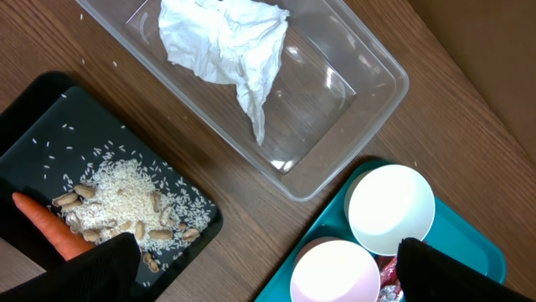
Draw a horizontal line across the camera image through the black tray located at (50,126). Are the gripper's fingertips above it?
no

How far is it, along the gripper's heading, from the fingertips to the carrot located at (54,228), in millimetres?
181 millimetres

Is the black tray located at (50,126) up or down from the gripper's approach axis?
down

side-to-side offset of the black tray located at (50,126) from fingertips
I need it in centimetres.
left by 27.5 centimetres

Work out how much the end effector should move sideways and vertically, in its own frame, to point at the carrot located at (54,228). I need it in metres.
left by 0.262 metres, down by 0.155 metres

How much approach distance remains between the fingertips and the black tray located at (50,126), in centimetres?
24.5 centimetres

